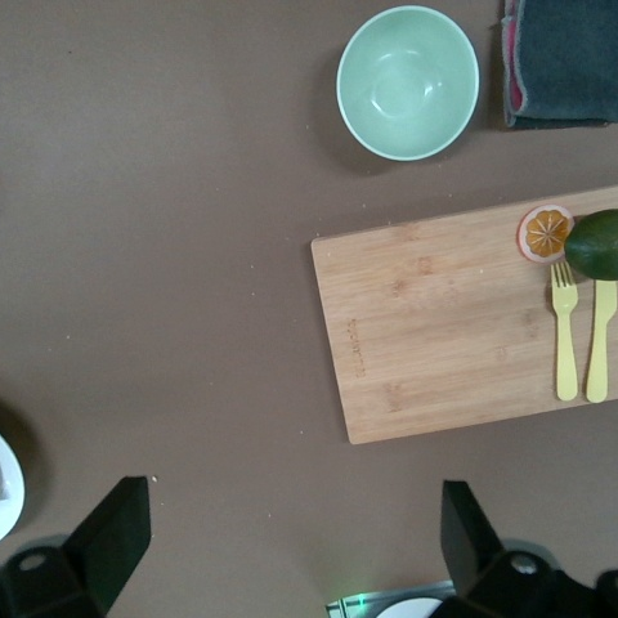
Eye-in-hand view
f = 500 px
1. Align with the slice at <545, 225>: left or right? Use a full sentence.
To grasp the slice at <545, 225>, the jaws have to slide right.
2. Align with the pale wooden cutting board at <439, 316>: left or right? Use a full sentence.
To grasp the pale wooden cutting board at <439, 316>, the jaws have to slide right.
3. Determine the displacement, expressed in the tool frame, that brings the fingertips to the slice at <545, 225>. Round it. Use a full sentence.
Measured from the fingertips in the gripper's own frame, the slice at <545, 225> lies 22 centimetres right, 11 centimetres up and 34 centimetres forward.
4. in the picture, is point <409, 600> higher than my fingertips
No.
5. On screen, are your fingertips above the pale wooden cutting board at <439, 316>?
No.
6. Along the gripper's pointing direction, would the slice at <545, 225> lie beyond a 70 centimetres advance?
No.
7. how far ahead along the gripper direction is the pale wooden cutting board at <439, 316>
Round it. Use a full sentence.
Along the tool axis, the pale wooden cutting board at <439, 316> sits beyond the tool tip by 36 centimetres.
